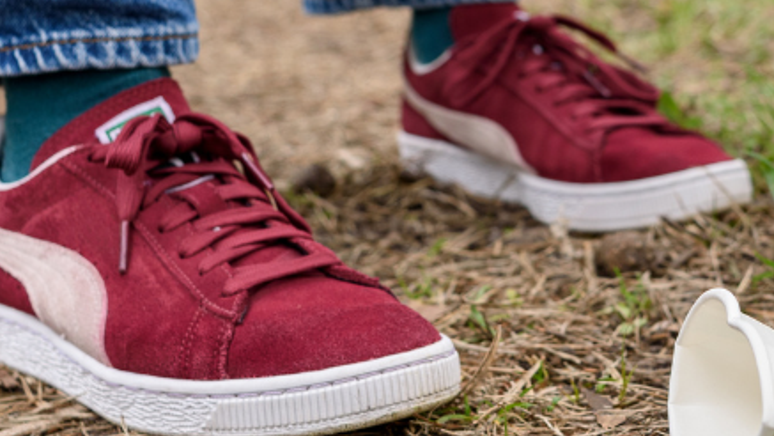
farther from lens, the teal sock at column 55, row 109 or the point at column 509, row 87 ... the point at column 509, row 87
the maroon suede sneaker at column 179, row 284 distance from viewpoint ... 82.4 cm
distance from camera to the sneaker's white sole at column 218, row 397 ... 79.0 cm
the point at column 353, row 389 range from camera ... 77.7 cm
camera-to-point at column 534, row 428 distance ... 79.6 cm
